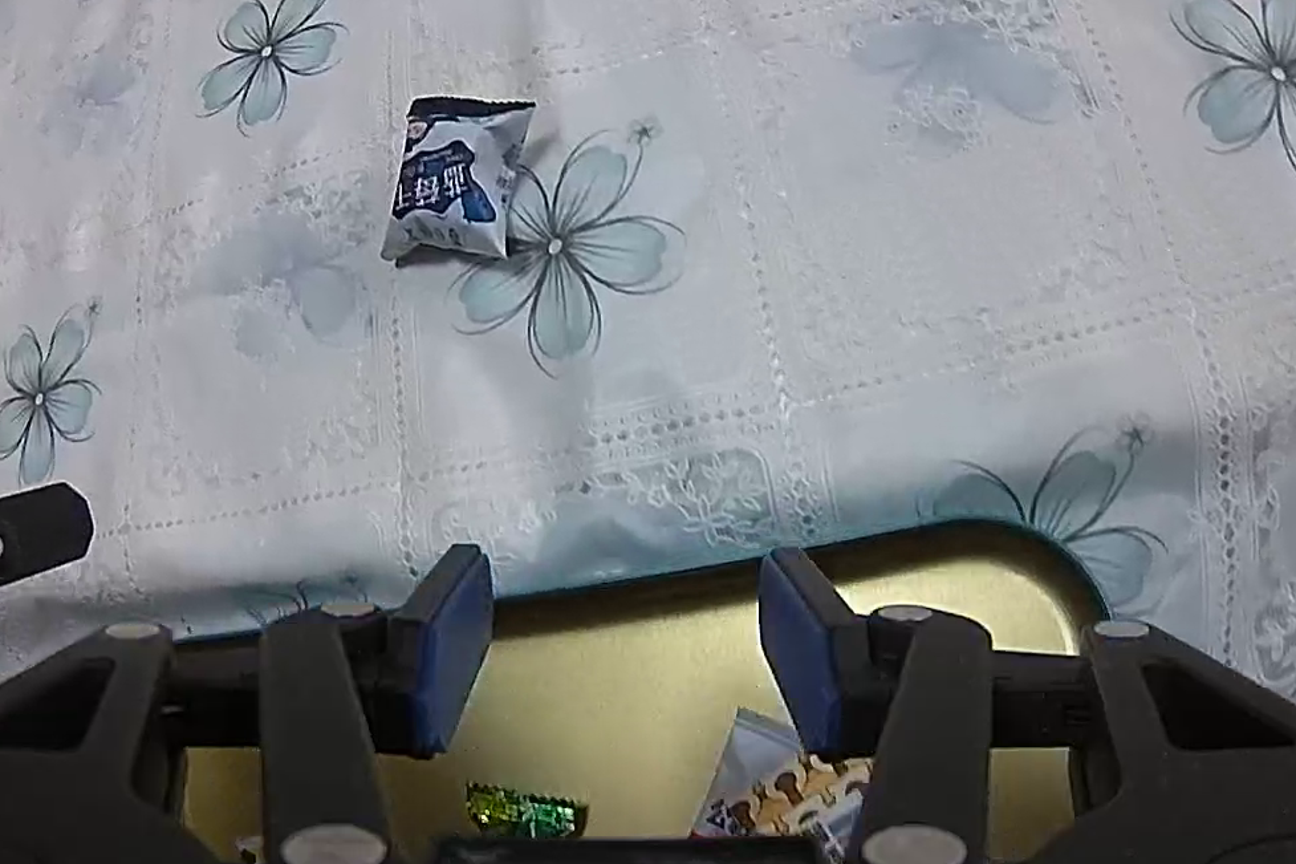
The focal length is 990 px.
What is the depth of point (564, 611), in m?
0.283
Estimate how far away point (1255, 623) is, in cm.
22.3
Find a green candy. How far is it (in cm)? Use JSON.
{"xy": [525, 814], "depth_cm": 26.2}
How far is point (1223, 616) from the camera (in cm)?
23.7
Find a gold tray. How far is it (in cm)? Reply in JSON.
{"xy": [1007, 599], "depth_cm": 24.7}
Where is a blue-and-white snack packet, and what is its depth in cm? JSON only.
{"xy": [456, 181], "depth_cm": 31.9}
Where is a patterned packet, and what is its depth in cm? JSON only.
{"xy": [775, 785], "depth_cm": 22.6}
